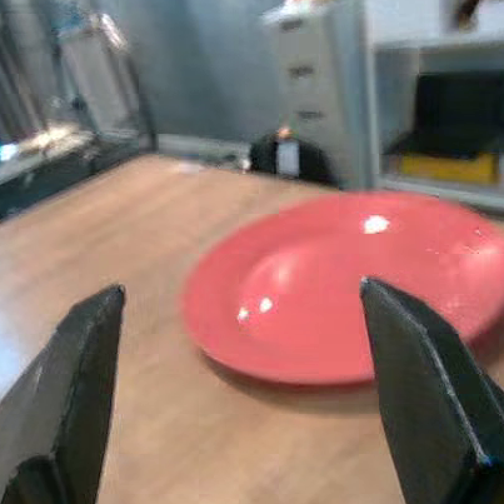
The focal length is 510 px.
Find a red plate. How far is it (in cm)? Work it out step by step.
Pixel: (272, 309)
Endpoints: (196, 342), (499, 232)
Apparent size = sqrt((499 - 196)^2 + (342 - 232)^2) = 322 px
True size: about 21.5 cm
Distance from the camera = focal length * true size / apparent size = 510 * 21.5 / 322 = 34.1 cm
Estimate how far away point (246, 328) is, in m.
0.333
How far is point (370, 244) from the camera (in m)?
0.388
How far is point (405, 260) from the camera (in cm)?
35.5
